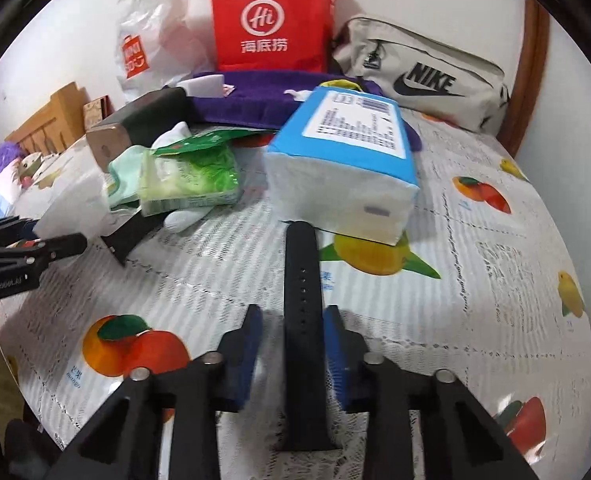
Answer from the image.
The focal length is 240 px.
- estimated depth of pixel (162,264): 0.144 metres
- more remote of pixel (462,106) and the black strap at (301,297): Pixel (462,106)
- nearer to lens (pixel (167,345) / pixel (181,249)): Pixel (167,345)
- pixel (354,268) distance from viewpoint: 0.145 metres
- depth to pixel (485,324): 0.115 metres
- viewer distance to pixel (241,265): 0.145 metres
